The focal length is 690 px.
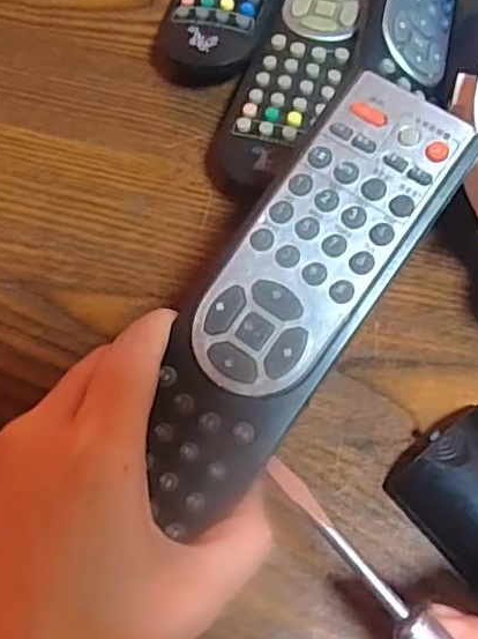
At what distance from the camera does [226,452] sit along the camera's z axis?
0.21 metres

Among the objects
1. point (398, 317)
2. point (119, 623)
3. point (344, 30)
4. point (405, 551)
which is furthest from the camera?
point (344, 30)

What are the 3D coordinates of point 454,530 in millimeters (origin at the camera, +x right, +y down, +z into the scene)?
(77, 75, 245)

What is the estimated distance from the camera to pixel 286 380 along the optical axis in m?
0.21

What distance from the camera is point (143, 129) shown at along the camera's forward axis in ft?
1.08

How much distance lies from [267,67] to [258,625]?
0.23 m

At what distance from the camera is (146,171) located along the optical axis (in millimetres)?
320

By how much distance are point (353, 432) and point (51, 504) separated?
131mm

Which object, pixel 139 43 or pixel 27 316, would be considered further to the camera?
pixel 139 43

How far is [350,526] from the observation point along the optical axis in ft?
0.84

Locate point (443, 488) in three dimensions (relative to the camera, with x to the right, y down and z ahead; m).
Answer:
(0.074, 0.060, 0.247)

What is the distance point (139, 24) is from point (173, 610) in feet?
0.95

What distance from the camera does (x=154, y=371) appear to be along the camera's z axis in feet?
0.67

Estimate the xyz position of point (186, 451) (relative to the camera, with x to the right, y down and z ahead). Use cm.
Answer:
(-1.6, 4.0, 20.9)

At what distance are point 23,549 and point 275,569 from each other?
4.06 inches

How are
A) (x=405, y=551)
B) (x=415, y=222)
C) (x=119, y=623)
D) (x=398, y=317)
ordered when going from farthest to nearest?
(x=398, y=317) > (x=405, y=551) > (x=415, y=222) > (x=119, y=623)

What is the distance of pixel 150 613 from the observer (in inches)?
7.17

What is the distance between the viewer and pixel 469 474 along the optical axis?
0.808 ft

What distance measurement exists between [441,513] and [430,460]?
0.062ft

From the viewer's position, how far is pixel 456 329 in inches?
11.16

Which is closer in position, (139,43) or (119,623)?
(119,623)

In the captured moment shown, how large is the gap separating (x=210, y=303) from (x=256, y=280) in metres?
0.02

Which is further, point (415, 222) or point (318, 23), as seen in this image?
point (318, 23)
